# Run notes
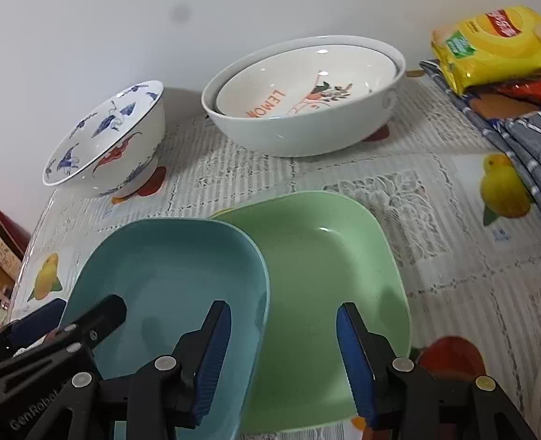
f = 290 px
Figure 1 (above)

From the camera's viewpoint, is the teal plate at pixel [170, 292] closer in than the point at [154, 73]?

Yes.

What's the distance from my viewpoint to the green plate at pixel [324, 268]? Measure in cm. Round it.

Approximately 19cm.

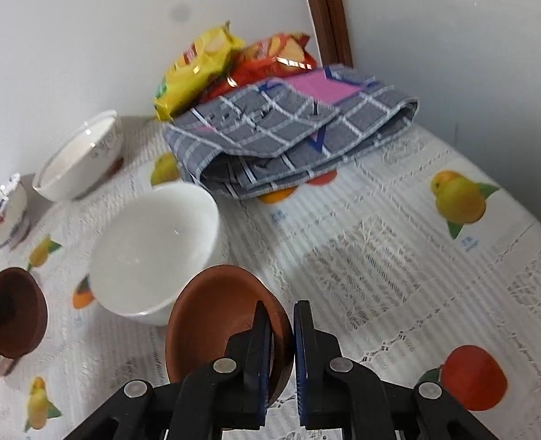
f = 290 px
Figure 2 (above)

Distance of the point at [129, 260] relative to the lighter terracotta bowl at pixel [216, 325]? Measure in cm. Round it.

Approximately 15cm.

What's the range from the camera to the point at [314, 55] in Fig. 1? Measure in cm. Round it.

Approximately 30cm.

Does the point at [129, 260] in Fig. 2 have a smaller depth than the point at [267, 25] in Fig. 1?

Yes.

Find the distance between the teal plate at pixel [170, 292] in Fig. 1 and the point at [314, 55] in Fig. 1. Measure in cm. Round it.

Approximately 30cm.

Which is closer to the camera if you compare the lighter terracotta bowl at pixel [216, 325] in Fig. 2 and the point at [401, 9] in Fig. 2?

The lighter terracotta bowl at pixel [216, 325] in Fig. 2.

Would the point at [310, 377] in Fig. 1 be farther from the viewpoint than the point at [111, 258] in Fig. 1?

No.

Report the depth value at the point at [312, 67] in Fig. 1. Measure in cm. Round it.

Approximately 31cm.

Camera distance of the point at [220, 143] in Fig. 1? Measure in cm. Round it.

Approximately 32cm.

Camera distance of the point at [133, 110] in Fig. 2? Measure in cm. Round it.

Approximately 51cm.

